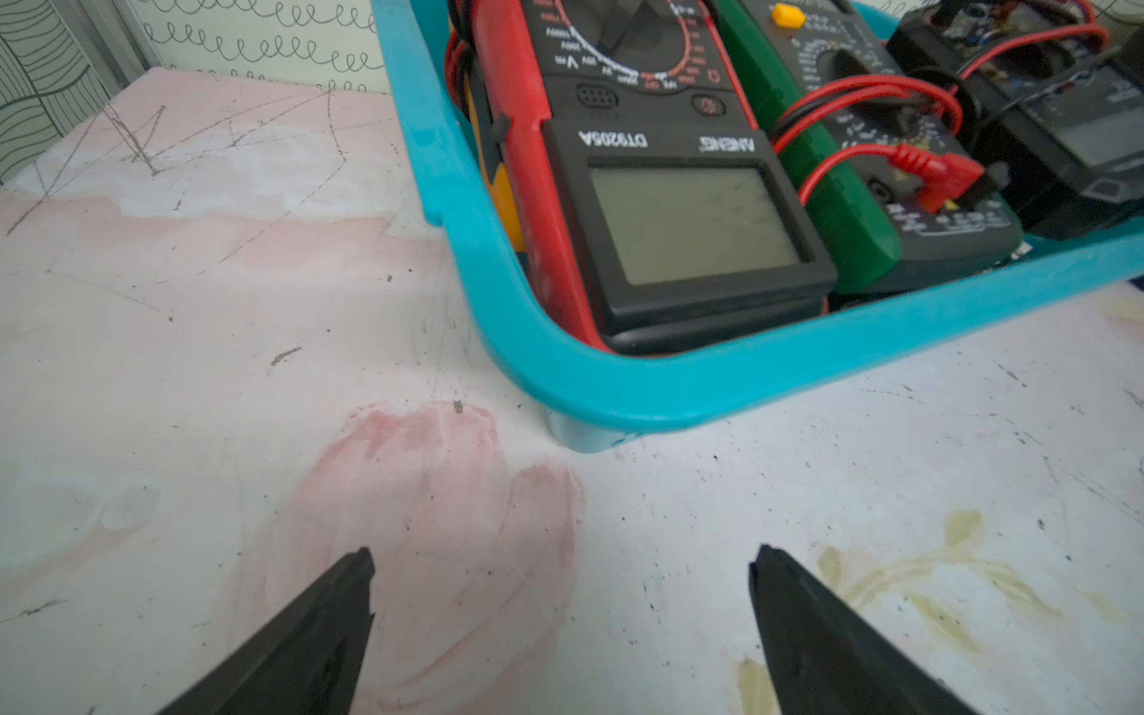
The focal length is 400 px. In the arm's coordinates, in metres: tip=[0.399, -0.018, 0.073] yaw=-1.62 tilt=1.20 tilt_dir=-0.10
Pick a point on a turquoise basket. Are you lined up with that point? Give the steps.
Turquoise basket: pixel (619, 384)
Spot straight below the gripper: (547, 622)
Offset right in the image ≈ 0.004 m
Offset up in the image ≈ 0.017 m
Image right, in the arm's axes = (cos(yaw), sin(yaw)) = (cos(-1.62), sin(-1.62)) = (-0.049, -0.999)
Image up, in the arm's axes = (-sin(yaw), cos(yaw)) = (0.999, -0.049)
Move = offset right × image right + offset up × image up = 0.004 × (-0.049, -0.999) + 0.017 × (0.999, -0.049) = (0.017, -0.005) m
Goal = tip + move = (0.399, -0.018) + (0.017, -0.005) = (0.416, -0.023) m
Distance to move = √(0.017² + (-0.005)²) = 0.018 m
Lined up (within 0.02 m)? 0.018 < 0.02, so yes
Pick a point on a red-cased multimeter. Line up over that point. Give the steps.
Red-cased multimeter: pixel (680, 216)
Spot straight below the gripper: (547, 622)
Offset right in the image ≈ 0.027 m
Offset up in the image ≈ 0.070 m
Image right, in the arm's axes = (cos(yaw), sin(yaw)) = (cos(-1.62), sin(-1.62)) = (-0.049, -0.999)
Image up, in the arm's axes = (-sin(yaw), cos(yaw)) = (0.999, -0.049)
Move = offset right × image right + offset up × image up = 0.027 × (-0.049, -0.999) + 0.070 × (0.999, -0.049) = (0.069, -0.030) m
Goal = tip + move = (0.399, -0.018) + (0.069, -0.030) = (0.468, -0.048) m
Distance to move = √(0.069² + (-0.030)²) = 0.075 m
Lined up before the move (within 0.02 m)? 0.075 ≥ 0.02, so no
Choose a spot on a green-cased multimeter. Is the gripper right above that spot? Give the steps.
Green-cased multimeter: pixel (861, 245)
Spot straight below the gripper: (547, 622)
Offset right in the image ≈ 0.086 m
Offset up in the image ≈ 0.077 m
Image right, in the arm's axes = (cos(yaw), sin(yaw)) = (cos(-1.62), sin(-1.62)) = (-0.049, -0.999)
Image up, in the arm's axes = (-sin(yaw), cos(yaw)) = (0.999, -0.049)
Move = offset right × image right + offset up × image up = 0.086 × (-0.049, -0.999) + 0.077 × (0.999, -0.049) = (0.073, -0.090) m
Goal = tip + move = (0.399, -0.018) + (0.073, -0.090) = (0.472, -0.108) m
Distance to move = √(0.073² + (-0.090)²) = 0.116 m
Lined up (within 0.02 m)? 0.116 ≥ 0.02, so no
